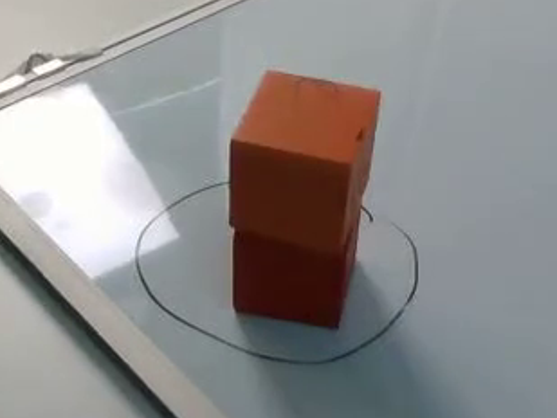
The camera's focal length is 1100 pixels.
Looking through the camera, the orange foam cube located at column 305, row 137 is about 43.0 centimetres away.
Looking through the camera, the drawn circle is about 52.3 centimetres away.
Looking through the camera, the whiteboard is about 47.6 centimetres away.
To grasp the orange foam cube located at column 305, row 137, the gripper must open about 5.8 centimetres.
